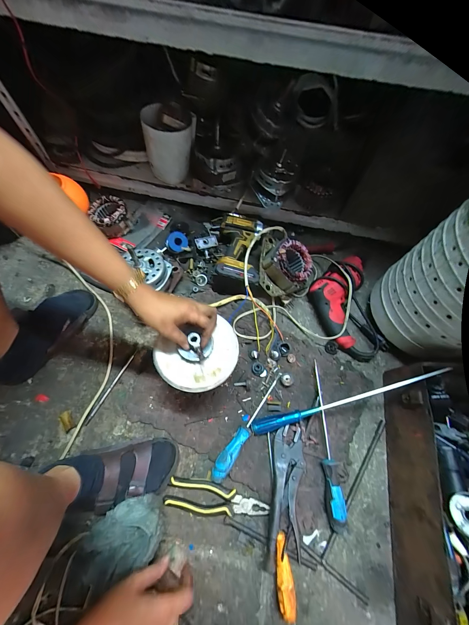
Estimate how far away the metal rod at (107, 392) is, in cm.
54.1
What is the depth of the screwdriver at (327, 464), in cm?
49.3
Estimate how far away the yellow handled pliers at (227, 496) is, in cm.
45.8
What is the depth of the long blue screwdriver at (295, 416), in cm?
48.1
